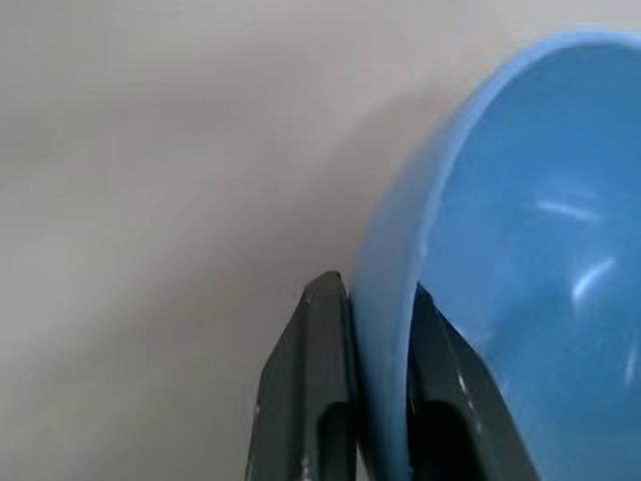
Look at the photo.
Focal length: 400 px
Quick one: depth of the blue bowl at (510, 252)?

about 129 millimeters

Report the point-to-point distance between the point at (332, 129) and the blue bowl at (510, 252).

about 72 millimeters

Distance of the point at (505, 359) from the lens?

about 129 millimeters

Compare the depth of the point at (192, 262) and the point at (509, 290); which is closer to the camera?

the point at (192, 262)

